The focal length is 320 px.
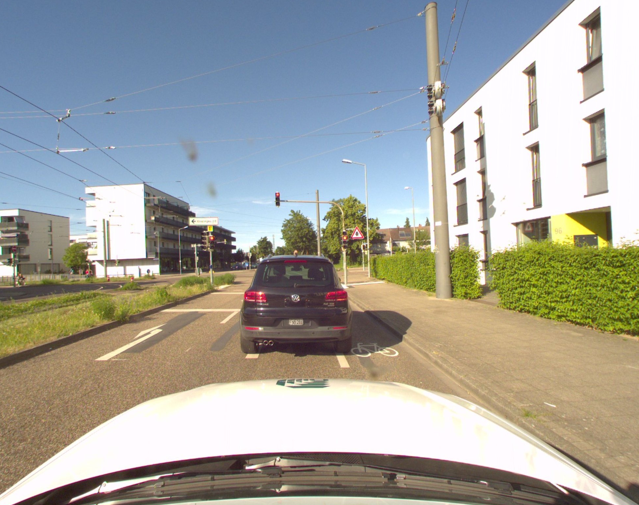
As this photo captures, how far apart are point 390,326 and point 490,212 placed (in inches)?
414

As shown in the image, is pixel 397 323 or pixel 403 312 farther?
pixel 403 312

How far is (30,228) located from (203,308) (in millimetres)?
71005

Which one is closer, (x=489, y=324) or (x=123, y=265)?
(x=489, y=324)

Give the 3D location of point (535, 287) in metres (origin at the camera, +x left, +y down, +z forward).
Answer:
(-4.79, 0.77, 7.47)

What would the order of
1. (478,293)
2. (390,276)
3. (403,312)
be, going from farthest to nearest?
1. (390,276)
2. (478,293)
3. (403,312)

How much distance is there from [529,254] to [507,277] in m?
1.05

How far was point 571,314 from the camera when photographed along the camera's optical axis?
6.64 m

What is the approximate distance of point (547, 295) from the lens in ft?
23.4

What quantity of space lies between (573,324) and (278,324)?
568cm

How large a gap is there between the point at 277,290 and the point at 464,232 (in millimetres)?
14935

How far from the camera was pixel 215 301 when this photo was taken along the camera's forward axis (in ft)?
40.4

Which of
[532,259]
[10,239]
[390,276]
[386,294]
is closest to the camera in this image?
[532,259]

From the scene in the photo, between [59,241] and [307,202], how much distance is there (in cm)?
7133

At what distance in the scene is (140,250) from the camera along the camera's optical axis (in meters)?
54.6

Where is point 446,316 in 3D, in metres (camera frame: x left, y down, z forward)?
(-3.00, 1.50, 7.83)

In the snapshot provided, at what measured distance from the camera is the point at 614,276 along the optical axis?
225 inches

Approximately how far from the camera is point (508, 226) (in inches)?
542

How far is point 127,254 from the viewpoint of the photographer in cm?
5456

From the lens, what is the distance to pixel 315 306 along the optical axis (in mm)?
4742

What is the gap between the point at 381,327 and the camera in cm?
755

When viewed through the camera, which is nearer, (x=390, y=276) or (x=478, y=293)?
(x=478, y=293)

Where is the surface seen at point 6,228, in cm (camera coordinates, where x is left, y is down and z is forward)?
(5712, -430, 5422)
